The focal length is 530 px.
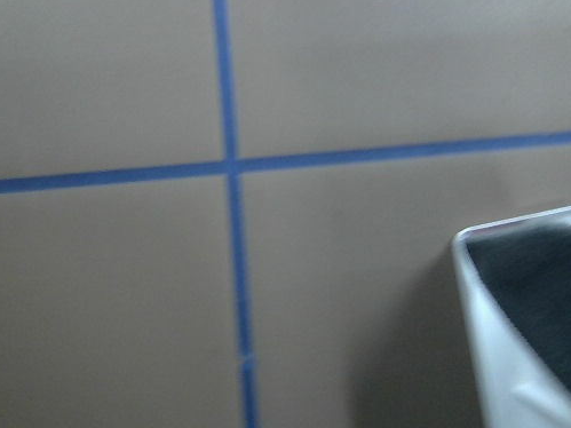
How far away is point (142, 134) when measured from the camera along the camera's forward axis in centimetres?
36.2

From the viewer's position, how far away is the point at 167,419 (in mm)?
355

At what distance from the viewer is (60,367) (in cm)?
34.5

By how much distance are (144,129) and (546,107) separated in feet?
0.993

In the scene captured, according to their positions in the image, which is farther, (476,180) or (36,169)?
(476,180)

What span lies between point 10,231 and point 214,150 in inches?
5.63

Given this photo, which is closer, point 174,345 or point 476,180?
point 174,345

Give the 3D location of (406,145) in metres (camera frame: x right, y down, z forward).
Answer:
(0.089, -0.050, 0.391)

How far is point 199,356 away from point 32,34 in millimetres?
244

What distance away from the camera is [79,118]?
0.357 m

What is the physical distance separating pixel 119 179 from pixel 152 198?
0.026 meters

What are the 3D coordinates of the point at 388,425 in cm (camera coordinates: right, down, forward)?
(7.2, 14.8, 37.7)

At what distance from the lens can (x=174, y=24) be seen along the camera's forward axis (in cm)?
37.0

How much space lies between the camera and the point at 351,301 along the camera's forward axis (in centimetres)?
37.9

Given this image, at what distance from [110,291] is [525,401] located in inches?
11.53

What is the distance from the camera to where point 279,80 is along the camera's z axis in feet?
1.245

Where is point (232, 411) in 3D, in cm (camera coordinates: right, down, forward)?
(-3.5, 13.3, 36.1)

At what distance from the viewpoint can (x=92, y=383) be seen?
348mm

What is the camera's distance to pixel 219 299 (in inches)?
14.35

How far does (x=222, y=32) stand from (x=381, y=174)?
15.3cm
